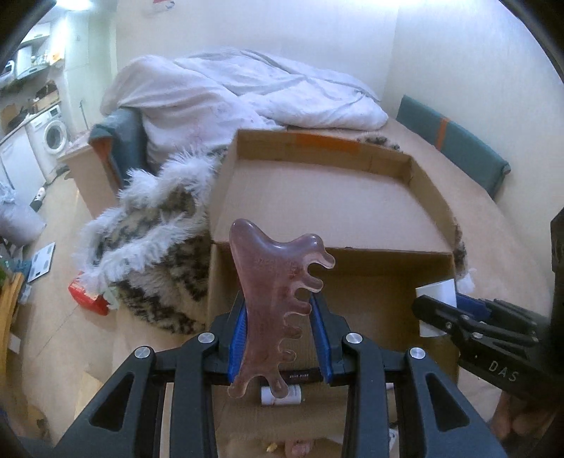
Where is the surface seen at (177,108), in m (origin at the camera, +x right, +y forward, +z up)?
(-0.230, 0.383, 0.295)

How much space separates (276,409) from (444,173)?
1058mm

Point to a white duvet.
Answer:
(246, 91)

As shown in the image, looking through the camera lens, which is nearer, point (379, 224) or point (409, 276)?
point (379, 224)

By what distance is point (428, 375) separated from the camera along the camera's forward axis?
52mm

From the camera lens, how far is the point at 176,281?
0.243 meters

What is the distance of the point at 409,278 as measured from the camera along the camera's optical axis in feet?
0.977

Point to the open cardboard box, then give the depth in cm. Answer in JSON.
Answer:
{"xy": [317, 211], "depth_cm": 23.2}

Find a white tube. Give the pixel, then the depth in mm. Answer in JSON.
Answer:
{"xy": [294, 394], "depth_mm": 209}

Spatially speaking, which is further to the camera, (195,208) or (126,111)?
(126,111)

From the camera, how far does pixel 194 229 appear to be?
0.818ft

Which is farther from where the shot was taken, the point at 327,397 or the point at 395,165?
the point at 395,165

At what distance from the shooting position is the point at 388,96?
1.330m

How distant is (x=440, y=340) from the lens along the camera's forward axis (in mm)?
207

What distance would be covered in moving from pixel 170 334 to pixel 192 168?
22.8 cm

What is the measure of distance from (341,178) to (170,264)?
256mm

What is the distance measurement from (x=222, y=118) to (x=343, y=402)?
1.776 ft

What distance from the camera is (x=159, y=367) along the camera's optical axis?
2.44 inches

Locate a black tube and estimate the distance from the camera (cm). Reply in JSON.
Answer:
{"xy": [300, 374], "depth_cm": 23.1}

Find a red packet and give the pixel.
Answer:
(86, 295)

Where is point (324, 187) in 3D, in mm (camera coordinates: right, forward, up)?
(58, 271, 68)

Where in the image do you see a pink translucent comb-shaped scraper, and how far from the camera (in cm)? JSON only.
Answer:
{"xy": [273, 292], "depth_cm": 10.6}

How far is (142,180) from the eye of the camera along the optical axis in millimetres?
287
